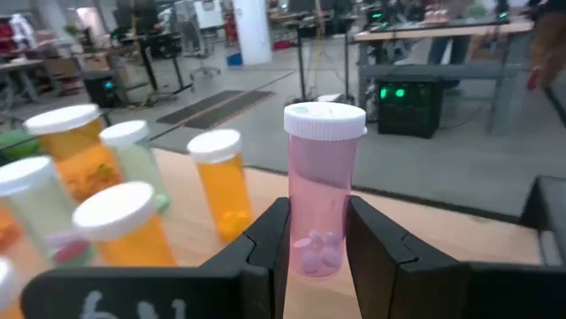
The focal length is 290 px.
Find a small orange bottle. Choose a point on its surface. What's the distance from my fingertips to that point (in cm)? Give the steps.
Where the fingertips would meet: pixel (315, 209), depth ≈ 10.9 cm
Small orange bottle: pixel (221, 181), depth ≈ 15.2 cm
Forward = object depth − fingertip depth = 15.2 − 10.9 = 4.3 cm
Right of the fingertips ≈ -4.5 cm
Down from the fingertips ≈ -0.8 cm
Total distance = √(forward² + right² + down²) = √(4.3² + (-4.5)² + (-0.8)²) = 6.3 cm
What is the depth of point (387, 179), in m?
1.963
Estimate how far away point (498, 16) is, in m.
2.188
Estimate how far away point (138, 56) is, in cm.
456.0
